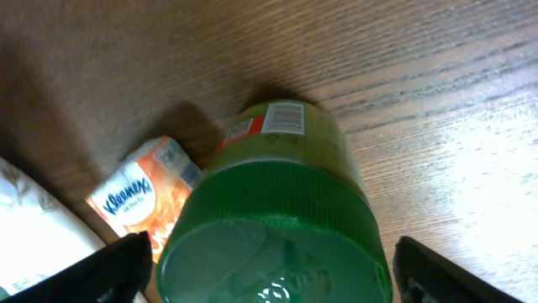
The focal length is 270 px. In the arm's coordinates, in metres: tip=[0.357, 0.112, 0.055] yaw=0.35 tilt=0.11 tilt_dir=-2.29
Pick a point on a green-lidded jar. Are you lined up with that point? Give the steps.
Green-lidded jar: pixel (275, 242)
Going straight down, the gripper lands at: (278, 158)
Offset right in the picture ≈ 0.004 m
Offset up in the picture ≈ 0.026 m, ignoring height (the point only appears below the landing spot because of the viewpoint)
Picture right, in the arm's axes = (cos(yaw), sin(yaw)) = (cos(0.35), sin(0.35)) = (0.939, 0.343)
Picture up, in the arm's axes = (-sin(yaw), cos(yaw)) = (-0.343, 0.939)
Move = offset right * picture right + offset up * picture up = 0.004 * (0.939, 0.343) + 0.026 * (-0.343, 0.939) = (-0.005, 0.026) m
New position = tip + move = (0.357, 0.112) + (-0.005, 0.026) = (0.352, 0.138) m
Distance to move = sqrt((-0.005)^2 + 0.026^2) = 0.026 m
Lined up (within 0.02 m)? 0.026 >= 0.02, so no
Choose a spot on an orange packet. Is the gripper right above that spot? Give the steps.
Orange packet: pixel (139, 199)
Going straight down, the gripper lands at: (278, 158)
Offset right in the picture ≈ -0.071 m
Offset up in the picture ≈ -0.013 m
Picture right, in the arm's axes = (cos(yaw), sin(yaw)) = (cos(0.35), sin(0.35)) = (0.939, 0.343)
Picture up, in the arm's axes = (-sin(yaw), cos(yaw)) = (-0.343, 0.939)
Move = offset right * picture right + offset up * picture up = -0.071 * (0.939, 0.343) + (-0.013) * (-0.343, 0.939) = (-0.062, -0.037) m
New position = tip + move = (0.357, 0.112) + (-0.062, -0.037) = (0.295, 0.075) m
Distance to move = sqrt((-0.062)^2 + (-0.037)^2) = 0.072 m
Lined up (within 0.02 m)? 0.072 >= 0.02, so no
